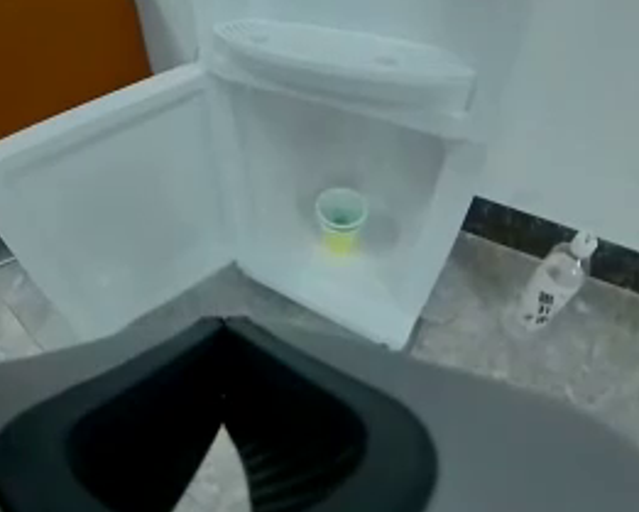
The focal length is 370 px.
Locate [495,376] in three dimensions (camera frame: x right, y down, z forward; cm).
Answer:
(27.8, 19.5, 60.1)

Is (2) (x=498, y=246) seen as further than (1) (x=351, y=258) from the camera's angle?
Yes

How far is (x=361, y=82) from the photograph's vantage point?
25.7 cm

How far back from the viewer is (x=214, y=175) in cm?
49.0

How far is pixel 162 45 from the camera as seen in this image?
71.8 cm

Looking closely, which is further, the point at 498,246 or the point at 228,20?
the point at 498,246

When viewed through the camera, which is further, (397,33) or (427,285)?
(427,285)

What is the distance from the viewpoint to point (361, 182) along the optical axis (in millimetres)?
547

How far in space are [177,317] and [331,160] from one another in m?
0.361

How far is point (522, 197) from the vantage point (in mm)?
638

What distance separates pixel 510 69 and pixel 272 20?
0.213m

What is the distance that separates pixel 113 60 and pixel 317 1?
0.669 meters

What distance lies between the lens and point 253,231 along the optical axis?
60.7 centimetres

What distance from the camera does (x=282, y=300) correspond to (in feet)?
2.102

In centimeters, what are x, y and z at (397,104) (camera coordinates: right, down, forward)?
(6.5, -11.5, 27.8)

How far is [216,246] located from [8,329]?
1.398 feet

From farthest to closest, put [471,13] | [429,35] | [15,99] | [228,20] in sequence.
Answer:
[15,99]
[228,20]
[429,35]
[471,13]

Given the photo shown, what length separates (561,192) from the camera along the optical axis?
597 mm

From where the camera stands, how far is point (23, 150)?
0.263 metres

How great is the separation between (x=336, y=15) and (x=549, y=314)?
520 millimetres

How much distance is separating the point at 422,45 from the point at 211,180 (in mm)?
332

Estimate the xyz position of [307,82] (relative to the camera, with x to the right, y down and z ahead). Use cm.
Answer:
(-0.5, -14.1, 28.3)

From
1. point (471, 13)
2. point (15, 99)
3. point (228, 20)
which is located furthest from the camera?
point (15, 99)
